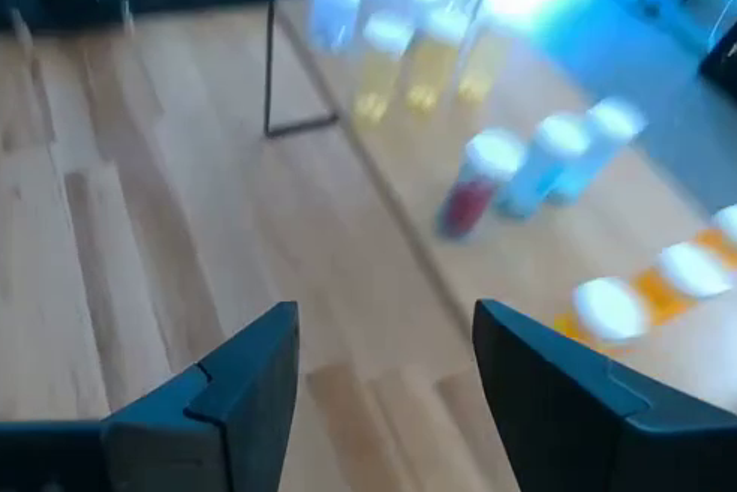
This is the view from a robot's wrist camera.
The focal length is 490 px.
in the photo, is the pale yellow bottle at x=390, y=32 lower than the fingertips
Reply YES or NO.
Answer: NO.
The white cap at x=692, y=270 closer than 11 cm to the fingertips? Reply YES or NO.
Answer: NO.
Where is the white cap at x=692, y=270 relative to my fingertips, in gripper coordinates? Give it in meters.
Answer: Right: 0.137 m, down: 0.031 m, forward: 0.093 m.
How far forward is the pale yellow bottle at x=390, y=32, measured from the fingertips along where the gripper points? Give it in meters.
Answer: ~0.203 m.
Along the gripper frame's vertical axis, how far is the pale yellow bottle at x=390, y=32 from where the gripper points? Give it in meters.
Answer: Up: 0.067 m.
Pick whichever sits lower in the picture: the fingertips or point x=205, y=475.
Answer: Point x=205, y=475.
